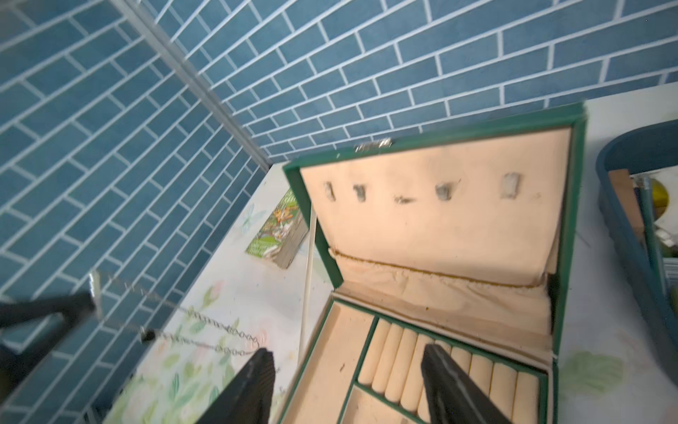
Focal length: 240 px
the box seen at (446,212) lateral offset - right 85 mm
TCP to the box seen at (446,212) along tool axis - 118 mm
